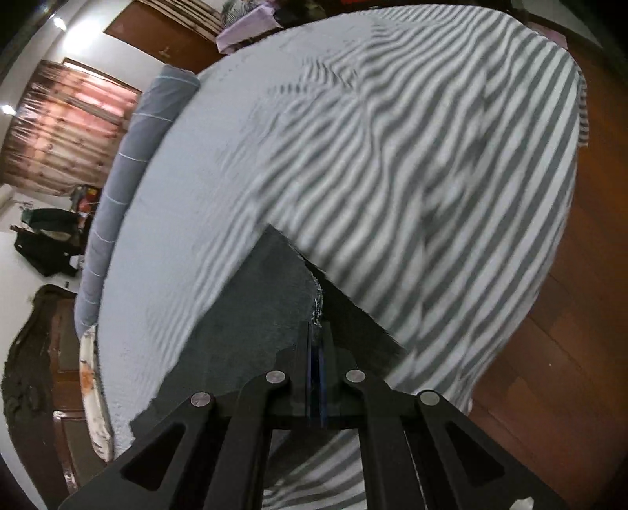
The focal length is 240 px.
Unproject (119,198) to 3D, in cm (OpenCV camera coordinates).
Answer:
(-88.8, -30.3, 80.3)

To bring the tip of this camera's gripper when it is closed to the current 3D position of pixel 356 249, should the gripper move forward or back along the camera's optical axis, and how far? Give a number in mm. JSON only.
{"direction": "forward", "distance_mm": 37}

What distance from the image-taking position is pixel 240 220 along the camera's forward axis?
247mm

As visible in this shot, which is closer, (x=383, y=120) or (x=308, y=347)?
(x=308, y=347)

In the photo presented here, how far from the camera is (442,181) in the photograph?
145 mm

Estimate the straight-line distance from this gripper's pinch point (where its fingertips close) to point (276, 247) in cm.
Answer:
9.7

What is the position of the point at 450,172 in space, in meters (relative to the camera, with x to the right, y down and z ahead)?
(0.096, -0.065, 0.143)

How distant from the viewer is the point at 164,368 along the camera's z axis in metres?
0.29

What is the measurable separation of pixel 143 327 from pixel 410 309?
1.519 feet

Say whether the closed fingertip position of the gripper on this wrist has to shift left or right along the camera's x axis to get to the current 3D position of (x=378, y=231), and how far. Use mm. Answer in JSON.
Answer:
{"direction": "right", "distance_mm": 43}

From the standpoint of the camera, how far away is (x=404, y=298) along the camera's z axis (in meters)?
0.14

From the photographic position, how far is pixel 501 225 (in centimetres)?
11.9

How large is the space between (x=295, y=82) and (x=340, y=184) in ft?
0.71

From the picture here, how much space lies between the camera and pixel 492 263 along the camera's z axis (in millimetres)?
118

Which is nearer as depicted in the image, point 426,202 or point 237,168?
point 426,202

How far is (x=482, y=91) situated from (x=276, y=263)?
24.4 cm

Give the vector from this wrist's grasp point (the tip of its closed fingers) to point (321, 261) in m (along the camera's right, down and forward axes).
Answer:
(0.004, -0.039, 0.050)

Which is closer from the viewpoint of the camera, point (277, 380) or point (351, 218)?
point (277, 380)

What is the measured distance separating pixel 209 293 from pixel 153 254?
0.854 ft

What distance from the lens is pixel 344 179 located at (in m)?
0.18

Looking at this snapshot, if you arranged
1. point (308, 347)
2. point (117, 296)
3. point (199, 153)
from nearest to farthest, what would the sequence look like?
point (308, 347) < point (199, 153) < point (117, 296)

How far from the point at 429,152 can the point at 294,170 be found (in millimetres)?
124

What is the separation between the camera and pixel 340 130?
19.5cm

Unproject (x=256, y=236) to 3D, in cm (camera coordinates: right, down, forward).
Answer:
(-5.5, -2.7, 22.5)

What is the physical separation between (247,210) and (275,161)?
0.06m

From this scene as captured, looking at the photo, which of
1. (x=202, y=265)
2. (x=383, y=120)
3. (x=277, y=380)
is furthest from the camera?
(x=202, y=265)

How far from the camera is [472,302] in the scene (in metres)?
0.12
